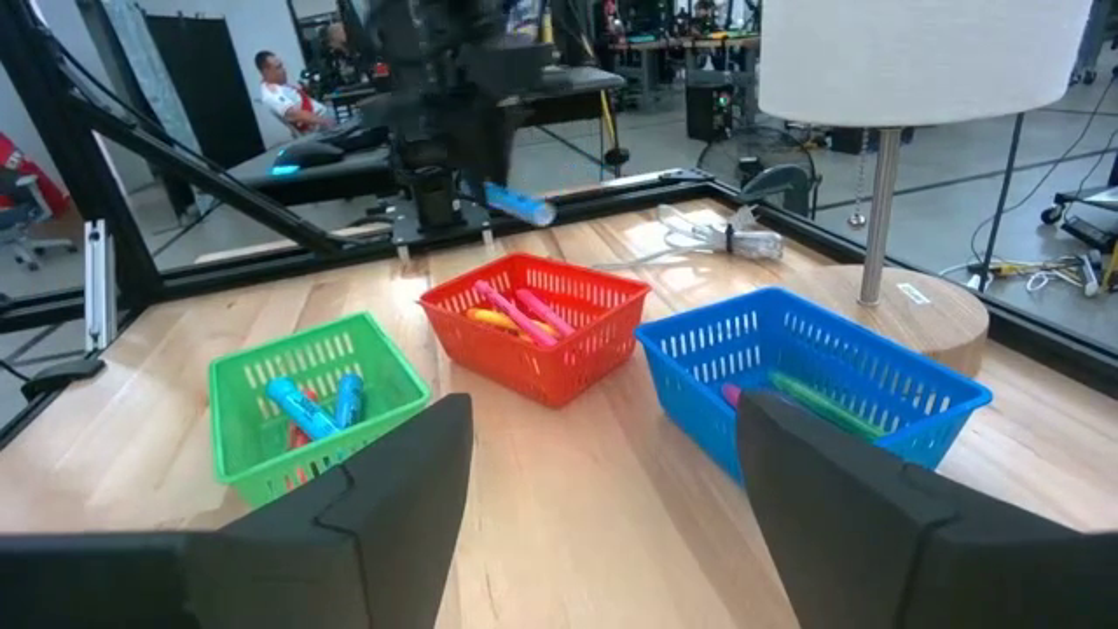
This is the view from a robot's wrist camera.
**The red basket at 591,297: how wide?
[A] 16.9 centimeters [B] 9.2 centimeters [C] 57.5 centimeters [D] 31.2 centimeters**
A

**I'd like the distance from the camera to the blue basket at 762,332.
[A] 38.7 centimeters [B] 20.5 centimeters**
A

**How much distance separates the camera from the green basket at 339,348?
[A] 12.6 centimeters [B] 6.8 centimeters [C] 23.2 centimeters [D] 42.7 centimeters**
D

